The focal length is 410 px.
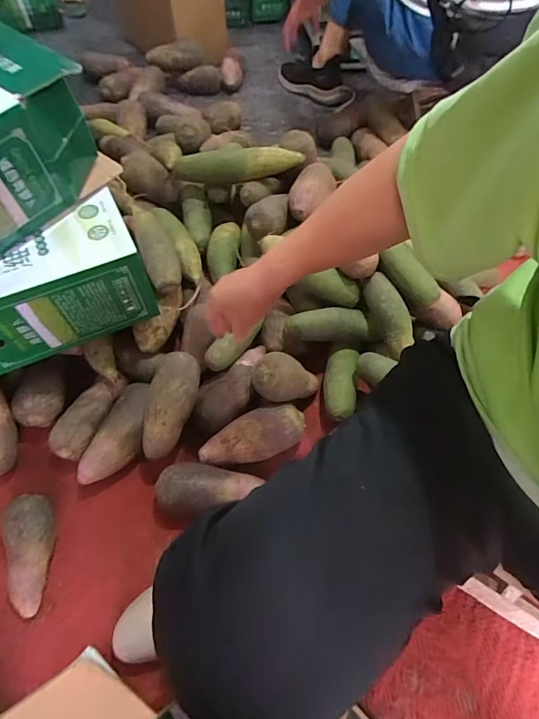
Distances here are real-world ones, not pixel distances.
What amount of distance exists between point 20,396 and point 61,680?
0.55 m

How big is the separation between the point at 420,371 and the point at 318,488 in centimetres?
17.4

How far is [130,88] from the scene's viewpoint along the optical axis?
120.0 cm

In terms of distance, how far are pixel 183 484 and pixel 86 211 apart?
405 millimetres

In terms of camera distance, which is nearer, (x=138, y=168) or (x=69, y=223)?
(x=69, y=223)

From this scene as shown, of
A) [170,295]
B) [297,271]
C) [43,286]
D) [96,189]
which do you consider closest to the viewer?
[297,271]

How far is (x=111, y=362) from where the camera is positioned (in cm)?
70.3

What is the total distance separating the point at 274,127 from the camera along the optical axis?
1.22 meters

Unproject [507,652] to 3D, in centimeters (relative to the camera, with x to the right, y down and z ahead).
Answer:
(32.8, 40.4, 53.4)

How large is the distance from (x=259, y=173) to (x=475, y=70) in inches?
21.36

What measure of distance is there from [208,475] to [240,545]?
0.36 meters

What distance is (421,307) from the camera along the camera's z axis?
0.70m

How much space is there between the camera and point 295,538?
0.827 feet

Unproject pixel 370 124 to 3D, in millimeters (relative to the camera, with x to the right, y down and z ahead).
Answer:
(272, -622, 1110)

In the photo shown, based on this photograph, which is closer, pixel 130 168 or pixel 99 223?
pixel 99 223

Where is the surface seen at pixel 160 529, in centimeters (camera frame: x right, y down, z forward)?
(-16.5, 25.9, 61.5)

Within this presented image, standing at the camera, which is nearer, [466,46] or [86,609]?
[86,609]

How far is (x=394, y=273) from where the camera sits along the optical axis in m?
0.67

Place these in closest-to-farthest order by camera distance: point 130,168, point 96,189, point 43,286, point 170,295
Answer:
point 43,286, point 96,189, point 170,295, point 130,168

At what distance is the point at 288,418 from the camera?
2.089 ft

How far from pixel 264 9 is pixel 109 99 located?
0.79m

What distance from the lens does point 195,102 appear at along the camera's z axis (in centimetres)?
127.5

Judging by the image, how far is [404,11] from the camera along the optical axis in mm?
865
